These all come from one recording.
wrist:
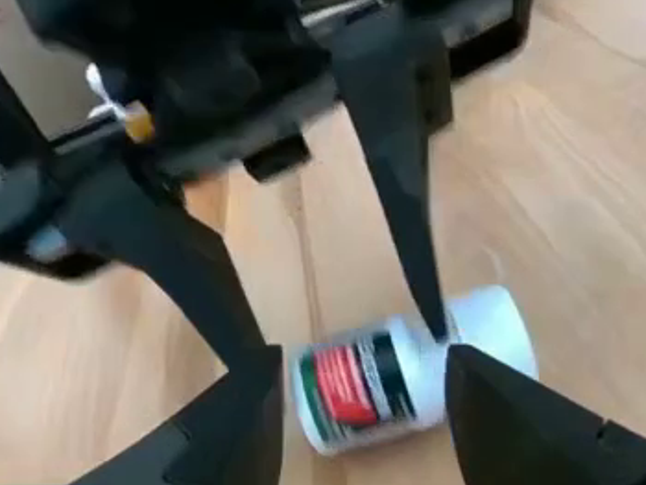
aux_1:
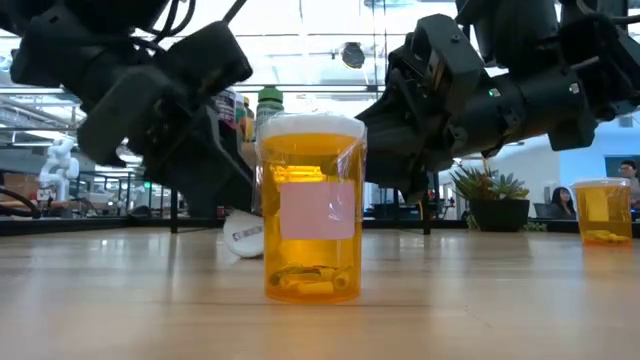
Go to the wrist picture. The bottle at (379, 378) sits 63 mm from the gripper's fingertips.
